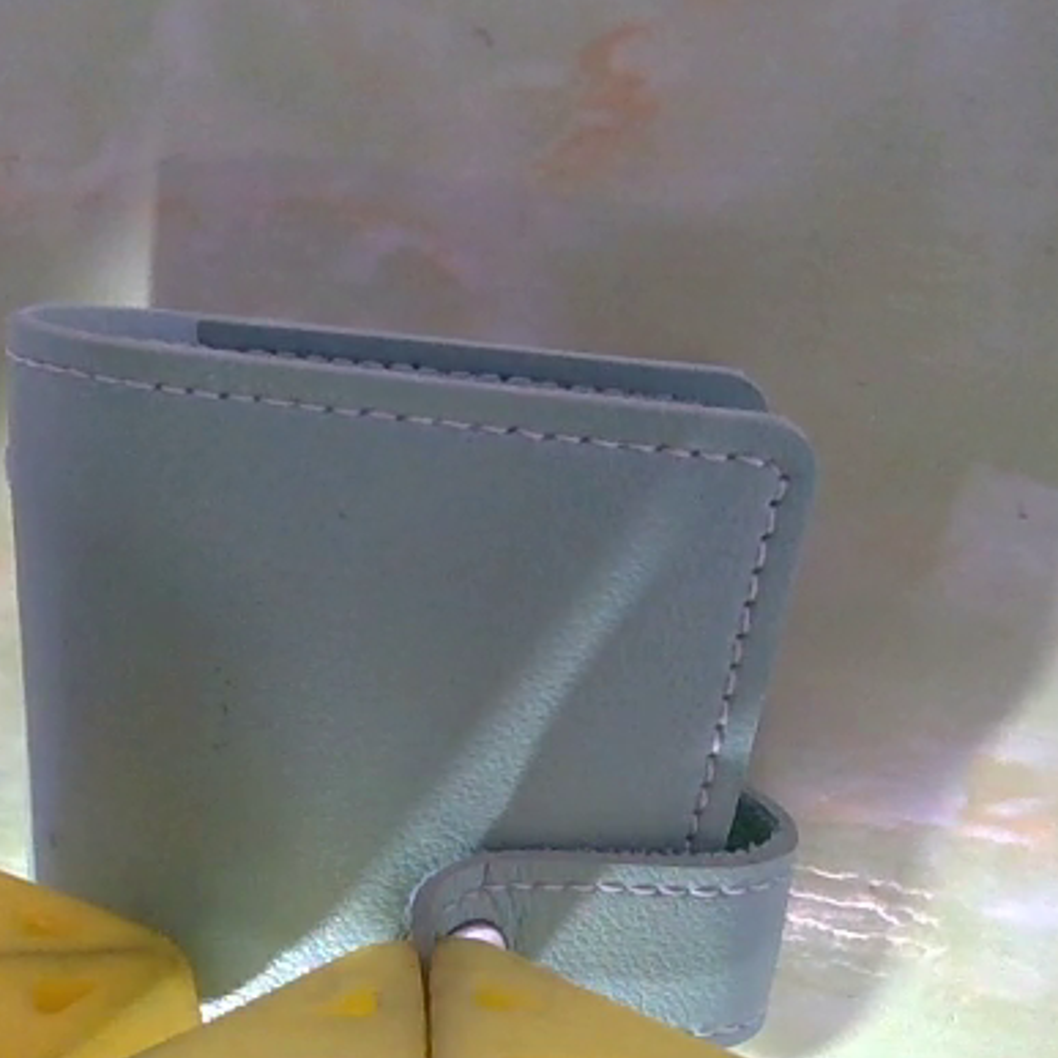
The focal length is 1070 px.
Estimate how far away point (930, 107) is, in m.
0.09
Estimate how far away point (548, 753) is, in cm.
9.5
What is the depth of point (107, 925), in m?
0.10
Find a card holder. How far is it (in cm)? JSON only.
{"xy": [403, 621], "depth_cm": 9.3}
